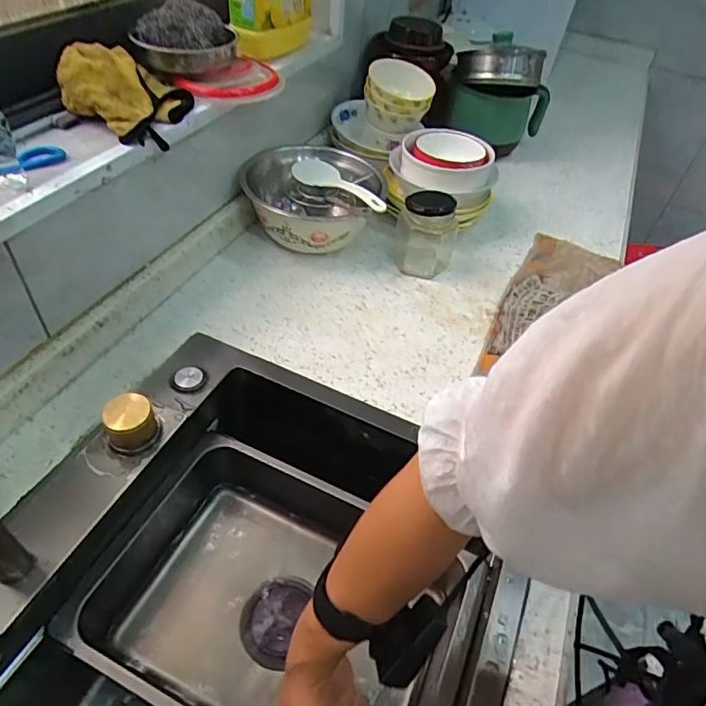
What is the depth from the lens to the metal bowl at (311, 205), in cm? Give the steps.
Edge pixels: (240, 187), (386, 187)
Real size across the line of sight ≈ 22.3 cm
Size in the image = 386 − 240 = 146 px
Focal length ≈ 520 px
Depth = focal length × real size ÷ size in the image = 520 × 22.3 ÷ 146 = 79.4 cm
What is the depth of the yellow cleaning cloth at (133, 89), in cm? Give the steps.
Edge pixels: (61, 52), (180, 123)
Real size across the line of sight ≈ 15.9 cm
Size in the image = √((180 − 61)² + (123 − 52)²) = 139 px
Depth = focal length × real size ÷ size in the image = 520 × 15.9 ÷ 139 = 59.5 cm
